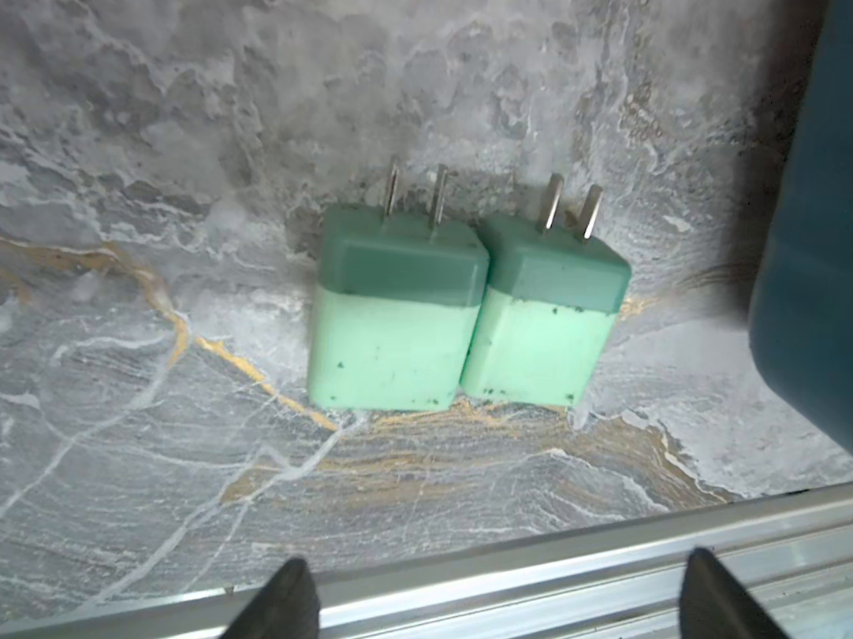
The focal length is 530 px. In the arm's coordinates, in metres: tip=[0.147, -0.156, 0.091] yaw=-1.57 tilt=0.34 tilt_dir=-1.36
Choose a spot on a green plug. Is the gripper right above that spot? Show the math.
Green plug: at (556, 288)
Spot straight below the gripper: (436, 394)
Gap right in the picture ≈ 0.034 m
Gap up in the picture ≈ 0.024 m
Picture right, in the arm's axes = (cos(yaw), sin(yaw)) = (cos(-1.57), sin(-1.57)) = (0.001, -1.000)
Picture up, in the arm's axes = (-sin(yaw), cos(yaw)) = (1.000, 0.001)
Move = gap right * picture right + gap up * picture up = 0.034 * (0.001, -1.000) + 0.024 * (1.000, 0.001) = (0.024, -0.034) m
Target = tip + move = (0.147, -0.156) + (0.024, -0.034) = (0.171, -0.190) m
Length of the move = sqrt(0.024^2 + (-0.034)^2) = 0.042 m
Lined up (within 0.02 m)? 0.042 >= 0.02, so no
